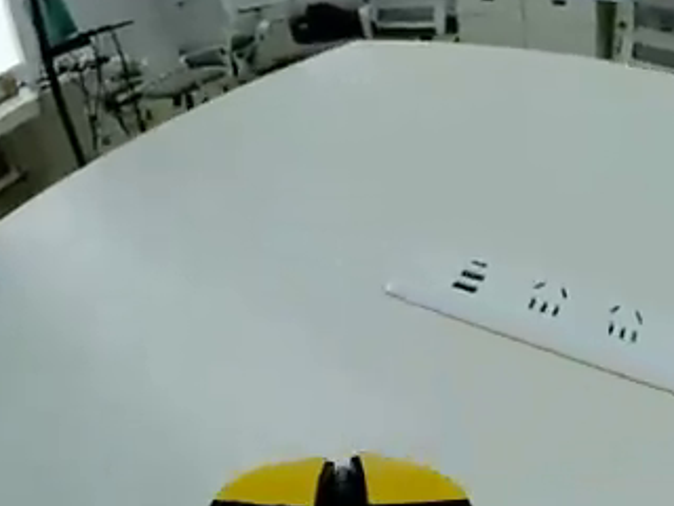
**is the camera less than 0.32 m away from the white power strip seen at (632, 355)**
Yes.

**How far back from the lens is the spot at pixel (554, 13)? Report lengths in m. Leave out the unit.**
1.858

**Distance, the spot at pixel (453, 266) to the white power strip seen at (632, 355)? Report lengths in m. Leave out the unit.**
0.110

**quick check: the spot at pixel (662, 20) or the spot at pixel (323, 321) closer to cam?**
spot at pixel (323, 321)

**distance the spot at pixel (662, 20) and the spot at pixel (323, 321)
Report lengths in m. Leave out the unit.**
2.439

